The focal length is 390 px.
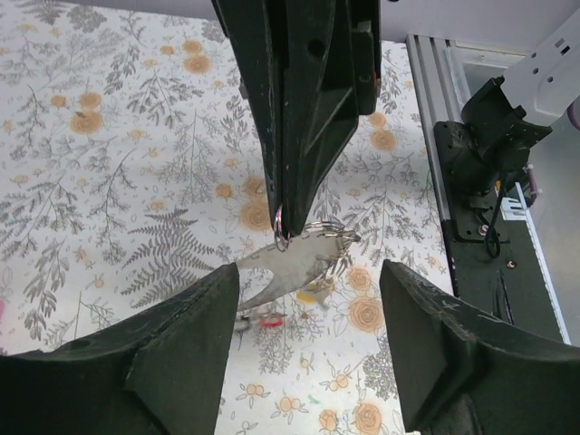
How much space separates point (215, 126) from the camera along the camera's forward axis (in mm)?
545

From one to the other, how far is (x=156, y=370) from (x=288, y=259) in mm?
121

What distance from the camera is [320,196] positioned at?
0.503m

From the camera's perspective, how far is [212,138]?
53.4 centimetres

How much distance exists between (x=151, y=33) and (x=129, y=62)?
0.072 meters

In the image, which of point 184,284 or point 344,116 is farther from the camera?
point 184,284

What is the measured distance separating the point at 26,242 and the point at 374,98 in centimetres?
41.7

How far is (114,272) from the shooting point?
0.431m

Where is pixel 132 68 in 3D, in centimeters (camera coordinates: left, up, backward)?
(23.0, 21.8, -58.5)

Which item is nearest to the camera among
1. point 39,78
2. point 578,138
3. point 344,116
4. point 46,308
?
point 344,116

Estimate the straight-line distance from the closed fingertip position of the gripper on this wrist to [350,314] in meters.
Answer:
0.299

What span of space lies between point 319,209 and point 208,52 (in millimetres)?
325

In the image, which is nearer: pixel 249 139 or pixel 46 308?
pixel 46 308

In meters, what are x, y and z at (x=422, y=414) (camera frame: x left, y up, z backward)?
(-0.032, -0.047, -0.091)

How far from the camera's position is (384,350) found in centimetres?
41.1

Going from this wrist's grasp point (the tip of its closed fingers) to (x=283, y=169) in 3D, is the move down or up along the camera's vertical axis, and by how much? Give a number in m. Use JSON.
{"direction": "up", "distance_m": 0.041}

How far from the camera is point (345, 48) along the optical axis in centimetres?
17.4

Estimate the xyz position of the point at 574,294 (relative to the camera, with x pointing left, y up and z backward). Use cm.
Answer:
(-35.4, -9.7, -45.9)

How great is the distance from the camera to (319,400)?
38.2 cm

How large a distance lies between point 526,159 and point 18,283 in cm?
56.2

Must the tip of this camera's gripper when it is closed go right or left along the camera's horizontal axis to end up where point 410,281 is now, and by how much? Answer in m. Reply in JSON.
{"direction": "right", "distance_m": 0.028}

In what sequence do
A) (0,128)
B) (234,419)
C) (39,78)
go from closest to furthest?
(234,419), (0,128), (39,78)

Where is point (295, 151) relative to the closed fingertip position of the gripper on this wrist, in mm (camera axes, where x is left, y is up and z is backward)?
(5, 48, -18)

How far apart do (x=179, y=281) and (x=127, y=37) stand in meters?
0.416

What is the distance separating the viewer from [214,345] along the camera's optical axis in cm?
11.5

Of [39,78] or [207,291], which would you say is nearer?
[207,291]

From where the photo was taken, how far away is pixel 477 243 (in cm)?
48.4
